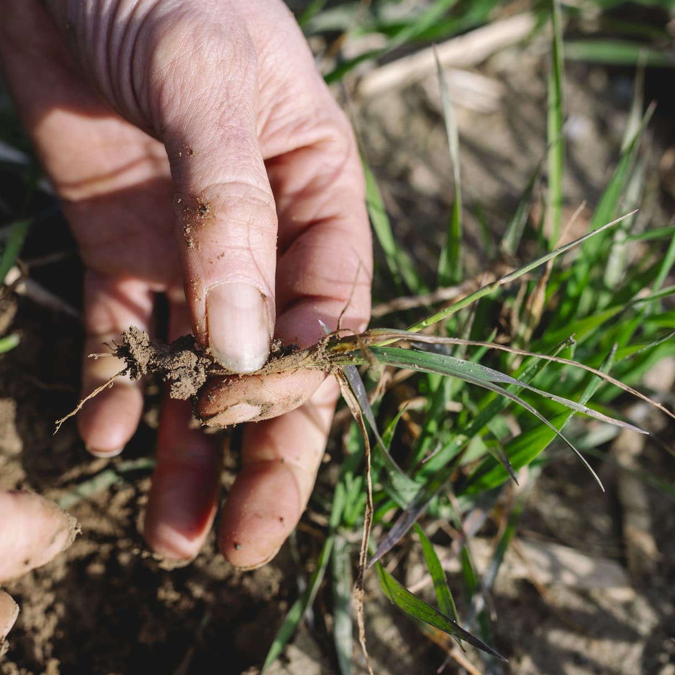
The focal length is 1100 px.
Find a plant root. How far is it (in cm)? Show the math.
Location: (194, 362)
Opposite edges: (60, 420), (329, 353)
Size in the image = sqrt((329 - 60)^2 + (420 - 353)^2) = 277 px
Actual size ≈ 5.2 cm
Depth = focal length * actual size / size in the image = 1100 * 5.2 / 277 = 20.6 cm
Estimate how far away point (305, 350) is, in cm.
20.5
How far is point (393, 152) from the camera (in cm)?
32.3
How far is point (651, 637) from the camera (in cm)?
24.4
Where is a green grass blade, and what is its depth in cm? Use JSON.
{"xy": [555, 108], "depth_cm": 25.8}
